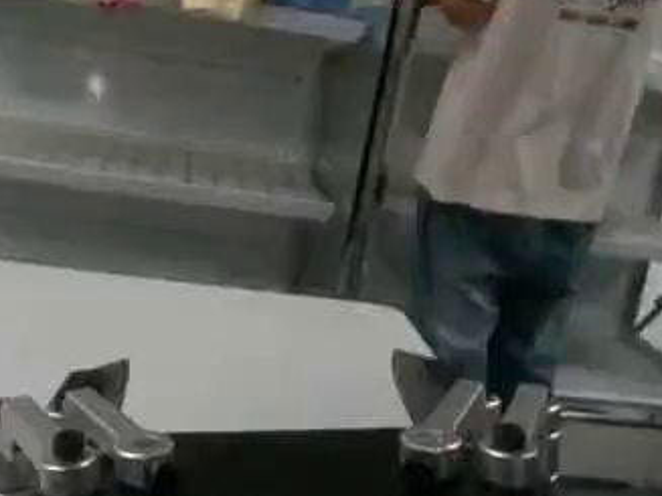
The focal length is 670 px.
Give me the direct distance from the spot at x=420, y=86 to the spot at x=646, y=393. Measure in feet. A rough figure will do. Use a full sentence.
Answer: The spot at x=420, y=86 and the spot at x=646, y=393 sit about 3 ft from each other.
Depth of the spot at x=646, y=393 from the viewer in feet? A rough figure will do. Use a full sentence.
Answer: Relative to the camera, the spot at x=646, y=393 sits at a depth of 5 ft.
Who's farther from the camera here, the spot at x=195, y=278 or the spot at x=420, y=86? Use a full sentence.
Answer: Of the spot at x=195, y=278 and the spot at x=420, y=86, the more remote from the camera is the spot at x=195, y=278.
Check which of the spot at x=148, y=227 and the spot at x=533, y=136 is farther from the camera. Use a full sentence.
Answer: Between the spot at x=148, y=227 and the spot at x=533, y=136, the greater distance from the camera belongs to the spot at x=148, y=227.
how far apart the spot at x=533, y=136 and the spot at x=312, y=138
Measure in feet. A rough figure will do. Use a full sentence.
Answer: The straight-line distance between the spot at x=533, y=136 and the spot at x=312, y=138 is 3 ft.
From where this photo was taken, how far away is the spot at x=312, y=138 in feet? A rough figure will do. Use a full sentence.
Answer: The camera is separated from the spot at x=312, y=138 by 6 ft.
